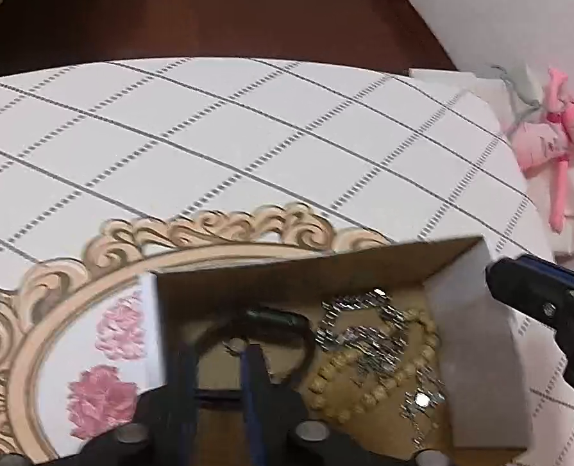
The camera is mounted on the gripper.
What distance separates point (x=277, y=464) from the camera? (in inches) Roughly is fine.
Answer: Roughly 3 inches.
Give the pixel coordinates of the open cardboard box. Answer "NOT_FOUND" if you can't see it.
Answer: (x=273, y=277)
